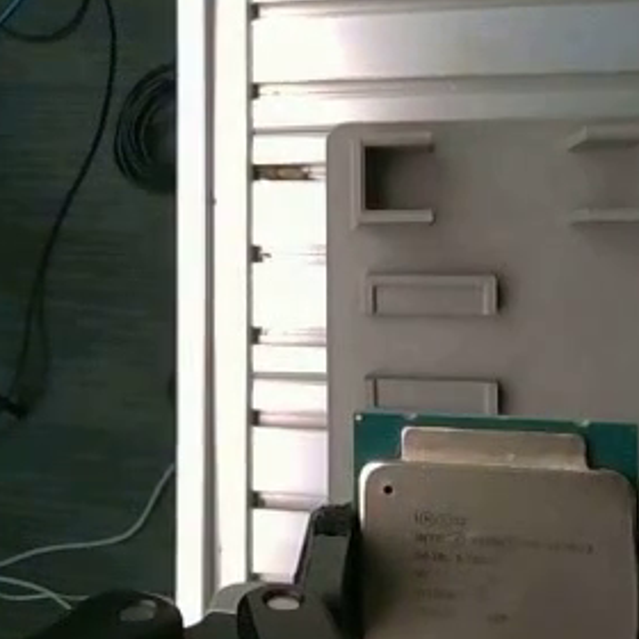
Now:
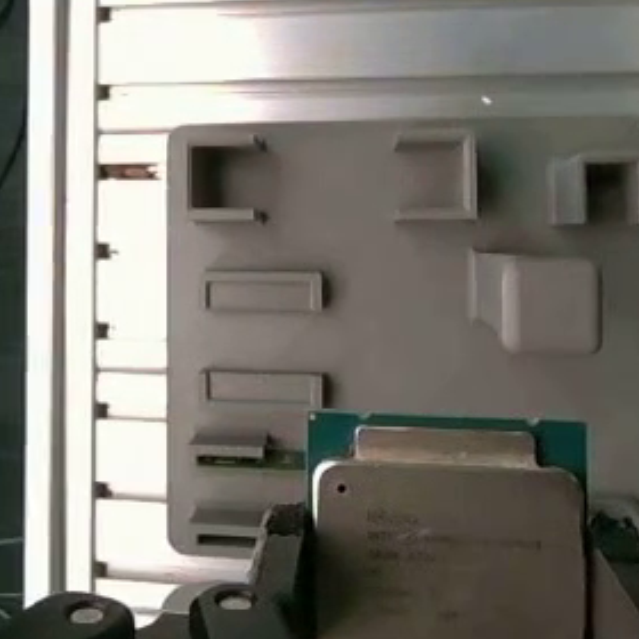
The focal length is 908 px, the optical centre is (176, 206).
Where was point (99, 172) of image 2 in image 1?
[252, 173]
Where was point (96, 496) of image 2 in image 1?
[251, 505]
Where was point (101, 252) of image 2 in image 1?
[254, 254]
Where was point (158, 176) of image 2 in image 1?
[315, 177]
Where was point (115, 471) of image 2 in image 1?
[269, 480]
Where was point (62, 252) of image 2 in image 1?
[211, 254]
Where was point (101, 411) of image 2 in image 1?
[255, 418]
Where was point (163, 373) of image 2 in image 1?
[322, 379]
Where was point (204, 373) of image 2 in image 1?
[369, 379]
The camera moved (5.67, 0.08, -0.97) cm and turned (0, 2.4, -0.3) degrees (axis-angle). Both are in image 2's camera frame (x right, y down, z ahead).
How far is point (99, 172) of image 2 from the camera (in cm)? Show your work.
Match in image 1: (252, 173)
Lens distortion: small
Without the rotation = (252, 173) rotated by (0, -2.4, 0.3) degrees = (214, 173)
Disparity in x = 214 − 99 = 115 px
Pixels from centre = 214 − 176 = 38 px
Depth = (focal length × move right − pixels from centre × move ahead) ÷ disparity = (908 × 5.67 − 38 × (-0.97)) ÷ 115 = (5148.36 − (-36.86)) ÷ 115 = 5185.22 ÷ 115 = 45.1 cm
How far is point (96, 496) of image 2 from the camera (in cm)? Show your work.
Match in image 1: (251, 505)
Lens distortion: small
Without the rotation = (251, 505) rotated by (0, -2.4, 0.3) degrees = (211, 505)
Disparity in x = 211 − 96 = 115 px
Pixels from centre = 211 − 176 = 35 px
Depth = (focal length × move right − pixels from centre × move ahead) ÷ disparity = (908 × 5.67 − 35 × (-0.97)) ÷ 115 = (5148.36 − (-33.95)) ÷ 115 = 5182.31 ÷ 115 = 45.1 cm
